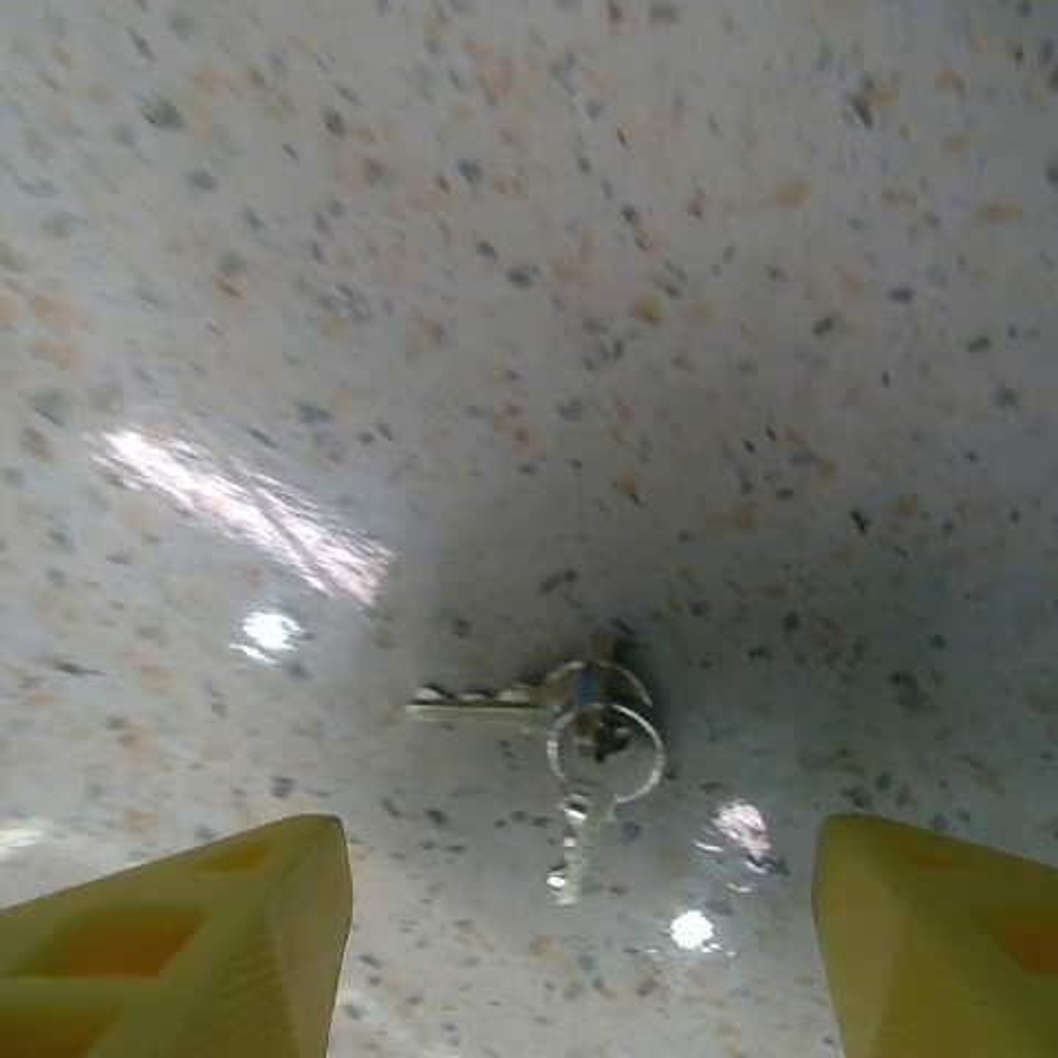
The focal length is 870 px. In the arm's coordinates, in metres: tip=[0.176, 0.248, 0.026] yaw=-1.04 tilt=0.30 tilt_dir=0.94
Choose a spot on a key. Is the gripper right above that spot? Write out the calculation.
Key: pixel (499, 704)
Going straight down, the gripper lands at: (595, 790)
Gap right in the image ~ -0.012 m
Gap up in the image ~ 0.011 m
Image right, in the arm's axes = (cos(yaw), sin(yaw)) = (cos(-1.04), sin(-1.04)) = (0.506, -0.862)
Image up, in the arm's axes = (-sin(yaw), cos(yaw)) = (0.862, 0.506)
Move = gap right * image right + gap up * image up = -0.012 * (0.506, -0.862) + 0.011 * (0.862, 0.506) = (0.003, 0.016) m
Target = tip + move = (0.176, 0.248) + (0.003, 0.016) = (0.179, 0.264) m
Length of the move = sqrt(0.003**2 + 0.016**2) = 0.016 m
Lined up (within 0.02 m)? 0.016 < 0.02, so yes
